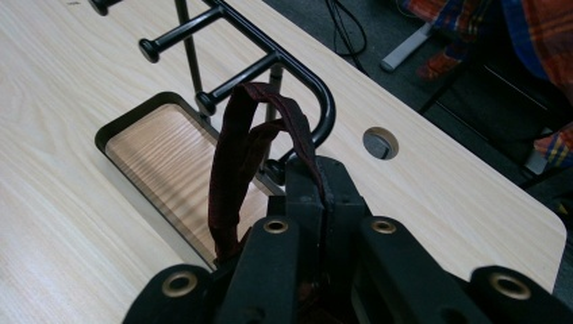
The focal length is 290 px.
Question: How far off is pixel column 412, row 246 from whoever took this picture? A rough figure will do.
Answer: 0.07 meters

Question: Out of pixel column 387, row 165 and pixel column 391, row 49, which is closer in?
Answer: pixel column 387, row 165

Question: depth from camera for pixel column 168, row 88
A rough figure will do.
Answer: 0.37 meters

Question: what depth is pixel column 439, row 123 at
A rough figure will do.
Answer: 1.28 meters

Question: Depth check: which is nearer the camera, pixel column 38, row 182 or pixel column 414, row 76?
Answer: pixel column 38, row 182

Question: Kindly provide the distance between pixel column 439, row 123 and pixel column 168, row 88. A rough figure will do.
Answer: 1.24 meters

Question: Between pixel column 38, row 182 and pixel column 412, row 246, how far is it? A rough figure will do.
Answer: 0.36 meters

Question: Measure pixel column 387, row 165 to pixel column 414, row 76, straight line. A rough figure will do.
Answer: 1.24 meters

